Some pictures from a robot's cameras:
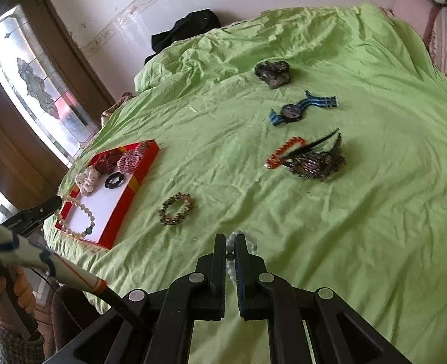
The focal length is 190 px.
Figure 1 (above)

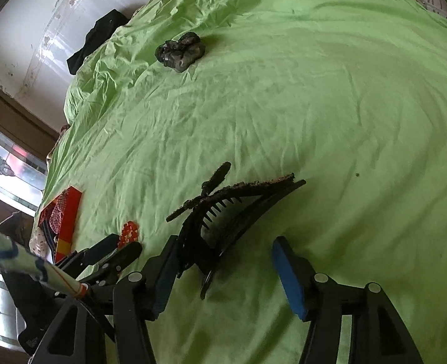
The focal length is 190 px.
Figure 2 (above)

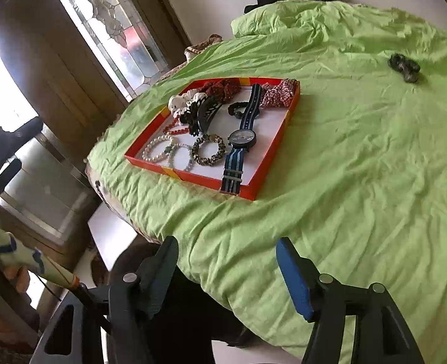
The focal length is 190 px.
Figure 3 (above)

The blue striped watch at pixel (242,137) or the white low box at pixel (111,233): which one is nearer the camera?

blue striped watch

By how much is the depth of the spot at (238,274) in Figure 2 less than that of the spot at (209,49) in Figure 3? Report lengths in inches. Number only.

19.7

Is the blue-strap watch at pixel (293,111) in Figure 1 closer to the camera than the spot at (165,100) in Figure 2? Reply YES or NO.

NO.

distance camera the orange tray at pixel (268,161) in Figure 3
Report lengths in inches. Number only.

9.4

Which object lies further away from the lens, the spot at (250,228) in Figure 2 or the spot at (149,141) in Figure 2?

spot at (149,141) in Figure 2

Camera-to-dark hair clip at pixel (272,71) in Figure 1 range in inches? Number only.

16.2

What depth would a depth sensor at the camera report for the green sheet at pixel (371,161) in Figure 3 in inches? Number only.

8.0

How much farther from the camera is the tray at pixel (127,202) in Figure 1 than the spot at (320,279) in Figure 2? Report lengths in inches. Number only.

10.6

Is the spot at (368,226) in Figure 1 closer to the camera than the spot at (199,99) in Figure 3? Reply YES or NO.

YES.

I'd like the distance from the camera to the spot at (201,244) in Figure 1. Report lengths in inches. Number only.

9.1

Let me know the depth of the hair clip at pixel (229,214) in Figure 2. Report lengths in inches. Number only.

5.5

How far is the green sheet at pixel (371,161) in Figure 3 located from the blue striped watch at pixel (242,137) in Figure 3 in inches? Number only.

7.5

